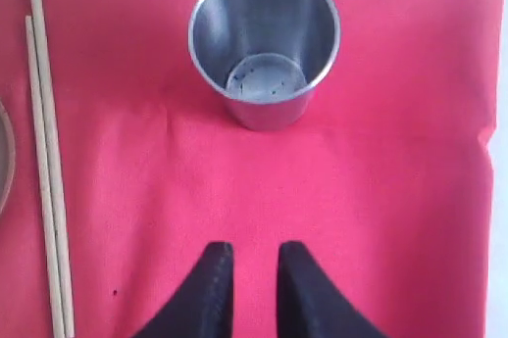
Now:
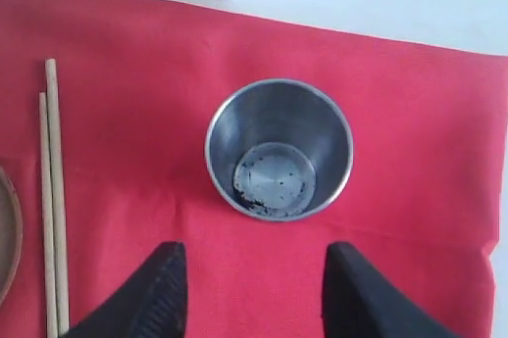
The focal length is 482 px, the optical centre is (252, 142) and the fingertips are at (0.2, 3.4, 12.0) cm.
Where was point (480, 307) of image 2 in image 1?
[478, 197]
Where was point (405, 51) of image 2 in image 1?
out of view
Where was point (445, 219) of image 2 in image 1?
[440, 112]
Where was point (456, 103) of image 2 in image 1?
out of view
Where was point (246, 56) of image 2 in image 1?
out of view
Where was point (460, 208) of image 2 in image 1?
[455, 99]
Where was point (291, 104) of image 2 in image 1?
out of view
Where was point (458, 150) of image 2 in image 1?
[452, 42]
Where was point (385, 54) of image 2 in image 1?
out of view
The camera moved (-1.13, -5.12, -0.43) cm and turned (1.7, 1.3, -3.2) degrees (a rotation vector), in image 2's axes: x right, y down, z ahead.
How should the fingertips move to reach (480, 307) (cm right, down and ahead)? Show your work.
In image 1: (478, 197)
Lens distortion: small
Without the rotation = (478, 197) rotated by (-1.7, -1.3, 3.2) degrees = (462, 223)
Parallax in y = 223 - 307 = -84 px
Pixels from centre = 223 - 142 = 81 px
Depth = (focal length · move down - pixels from centre · move ahead) / parallax = (482 · (-5.12) - 81 · (-0.43)) / (-84) = (-2467.84 - (-34.83)) / (-84) = -2433.01 / (-84) = 29.0 cm
Right of the camera ≈ 13.5 cm
Down from the camera ≈ 9.8 cm
From the fingertips = (right, down, depth) - fingertips = (13.5, 9.8, 29.0) - (0.2, 3.4, 12.0) = (13.3, 6.4, 17.0) cm
Is that point where the fingertips would close? no
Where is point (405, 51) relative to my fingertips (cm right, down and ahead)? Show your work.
In image 1: out of view, so can't triangulate
Depth by eye ≈ 33.4 cm
Right of the camera = (x - centre x) · depth / focal length = (405 - 252) · 33.4 / 482 = 10.6 cm
Down from the camera = (y - centre y) · depth / focal length = (51 - 142) · 33.4 / 482 = -6.3 cm
From the fingertips = (right, down, depth) - fingertips = (10.6, -6.3, 33.4) - (0.2, 3.4, 12.0) = (10.4, -9.7, 21.4) cm
Is that point where the fingertips would close? no
